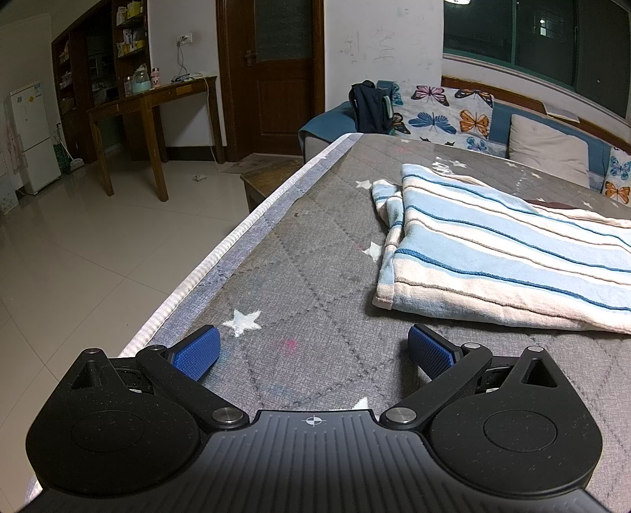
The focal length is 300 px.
Operator: Give me the range from the camera to pixel (x=236, y=53).
Robot: 5.8 feet
Operator: Give me the direct distance from pixel (x=456, y=272) to pixel (x=236, y=53).
Robot: 7.7 feet
Operator: Could you estimate how much farther pixel (x=492, y=106) is from the camera than pixel (x=181, y=319)?
Robot: 3.6 feet
Operator: How distant is pixel (x=192, y=29) from pixel (x=492, y=106)?
Robot: 7.2 feet
Operator: Estimate the true distance between pixel (x=181, y=319) and pixel (x=473, y=126).
Robot: 5.5 feet
Operator: In this picture, how far from the camera is pixel (x=292, y=149)?
Robot: 7.4 feet
Operator: Pixel (x=473, y=126) and pixel (x=192, y=29): which is further from the camera?
Robot: Pixel (x=192, y=29)
